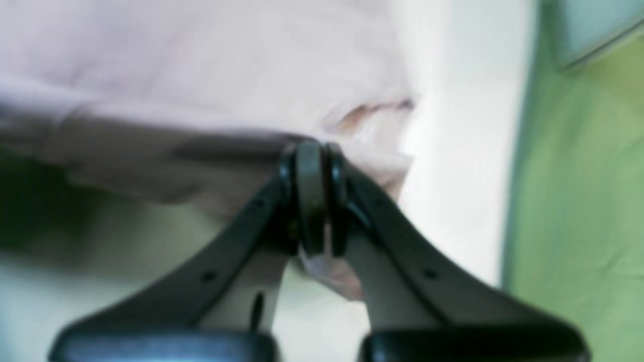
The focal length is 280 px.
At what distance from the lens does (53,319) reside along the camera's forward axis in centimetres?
20.9

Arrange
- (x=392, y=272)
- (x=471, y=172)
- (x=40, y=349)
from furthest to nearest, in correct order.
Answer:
(x=471, y=172) > (x=40, y=349) > (x=392, y=272)

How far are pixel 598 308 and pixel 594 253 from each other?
0.063 meters

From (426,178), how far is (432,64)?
12.7 cm

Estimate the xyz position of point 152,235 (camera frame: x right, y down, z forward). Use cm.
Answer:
(-14.4, 4.6, 23.1)

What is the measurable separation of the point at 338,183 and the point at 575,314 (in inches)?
15.09

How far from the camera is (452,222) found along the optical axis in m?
0.288

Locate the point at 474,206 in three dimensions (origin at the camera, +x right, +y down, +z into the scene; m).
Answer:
(0.163, 0.028, 0.297)

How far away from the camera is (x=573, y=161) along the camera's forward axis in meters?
0.326

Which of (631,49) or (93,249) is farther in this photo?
(631,49)

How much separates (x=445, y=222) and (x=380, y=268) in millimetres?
244

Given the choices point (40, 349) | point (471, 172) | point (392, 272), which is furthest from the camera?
point (471, 172)

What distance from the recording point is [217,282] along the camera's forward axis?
0.183 feet

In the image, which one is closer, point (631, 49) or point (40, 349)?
point (40, 349)

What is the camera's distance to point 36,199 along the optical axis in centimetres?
21.5

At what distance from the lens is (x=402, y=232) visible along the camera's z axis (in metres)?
0.072

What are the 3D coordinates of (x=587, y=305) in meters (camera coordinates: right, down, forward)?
(0.305, 0.143, 0.313)

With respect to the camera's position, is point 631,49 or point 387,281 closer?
point 387,281

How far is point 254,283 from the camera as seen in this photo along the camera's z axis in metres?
0.069

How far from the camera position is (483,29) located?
1.053 ft

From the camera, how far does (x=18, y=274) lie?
0.207m

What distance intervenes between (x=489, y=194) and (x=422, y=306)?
0.979 feet

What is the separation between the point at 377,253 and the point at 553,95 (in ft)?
1.282
